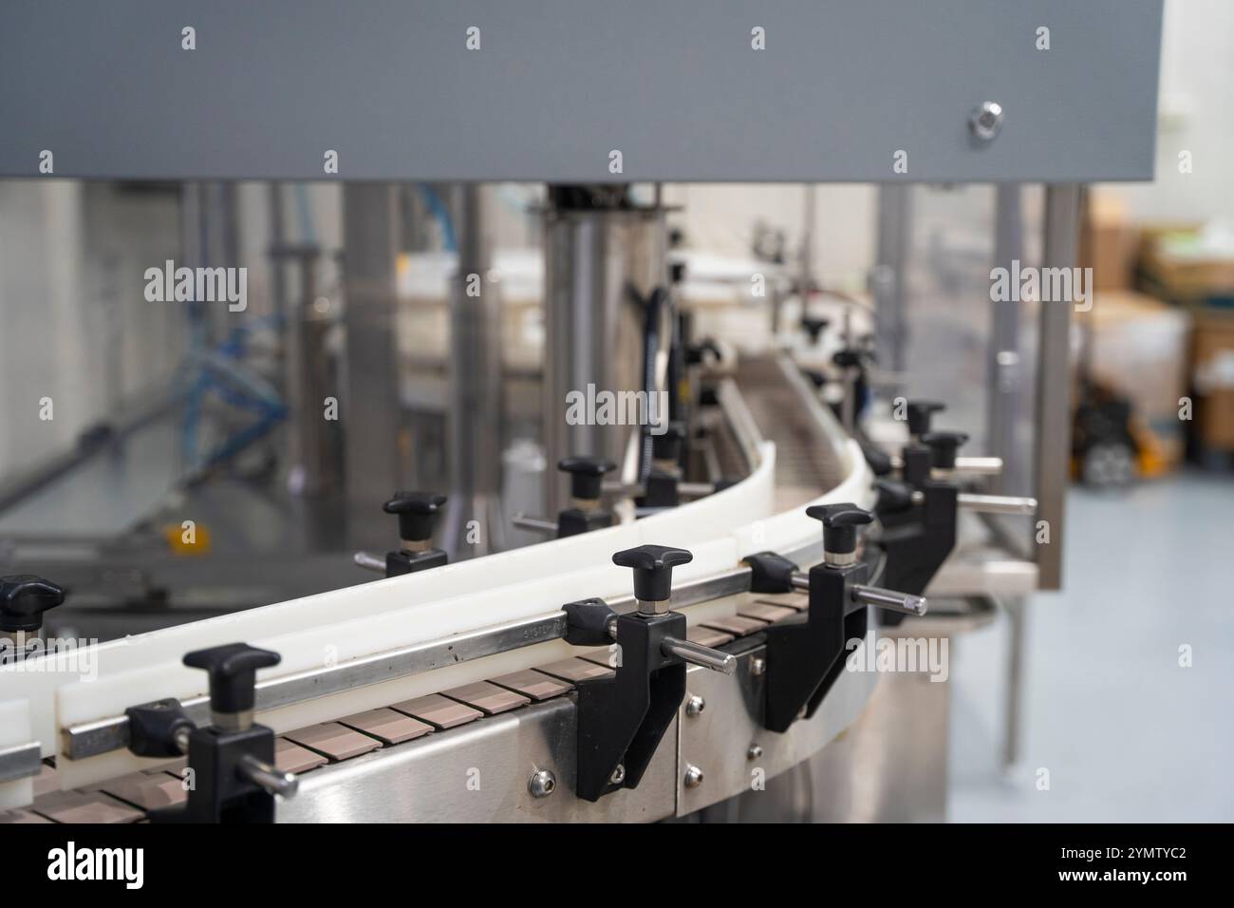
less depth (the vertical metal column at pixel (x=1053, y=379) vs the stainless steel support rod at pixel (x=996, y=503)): stainless steel support rod
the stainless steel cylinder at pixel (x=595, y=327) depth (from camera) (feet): 5.7
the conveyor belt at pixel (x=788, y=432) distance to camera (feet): 6.2
